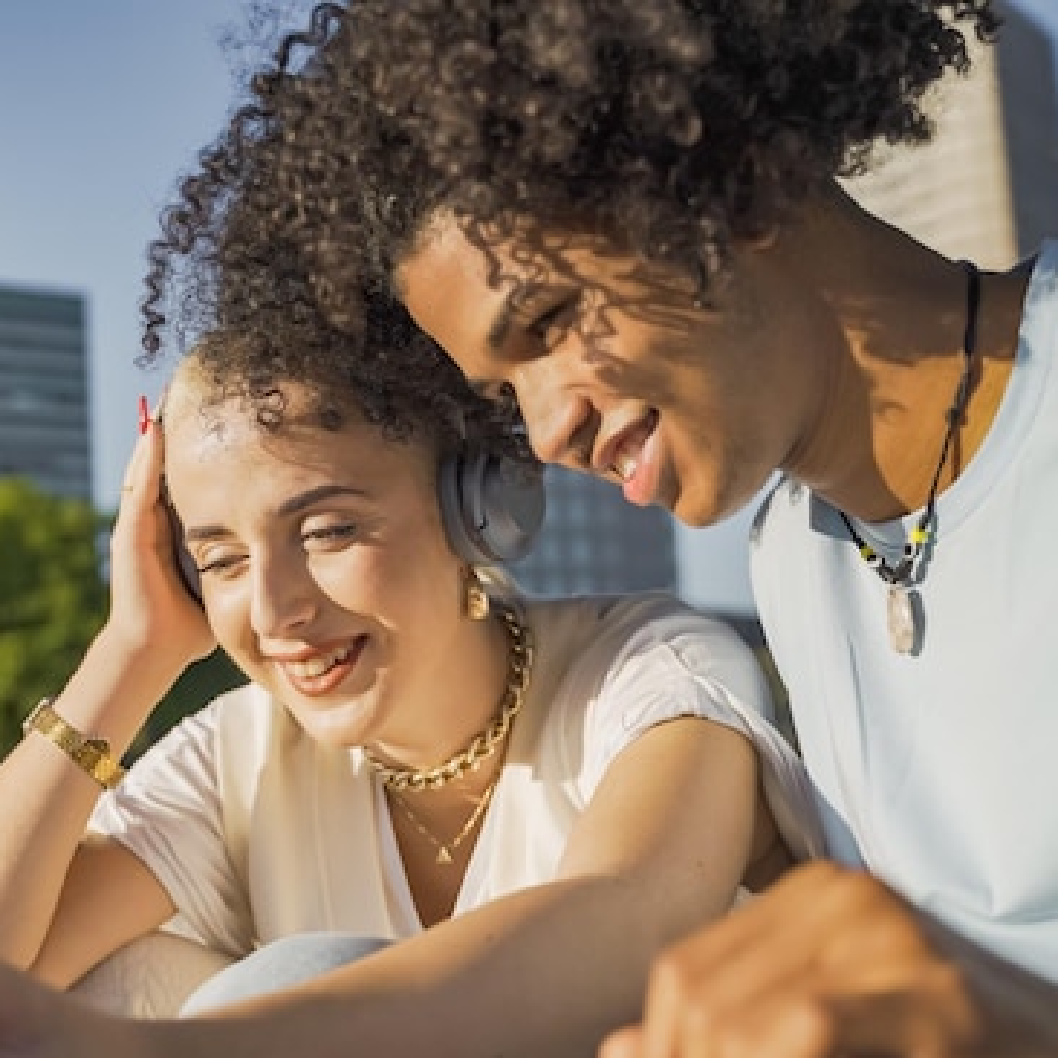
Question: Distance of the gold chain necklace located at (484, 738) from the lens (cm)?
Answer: Somewhere near 141.2 cm.

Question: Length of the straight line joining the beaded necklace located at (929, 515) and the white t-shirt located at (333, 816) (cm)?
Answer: roughly 44.8 cm

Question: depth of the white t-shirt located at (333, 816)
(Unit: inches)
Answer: Depth: 56.2 in.

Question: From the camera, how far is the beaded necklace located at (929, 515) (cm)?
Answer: Somewhere near 111.4 cm.

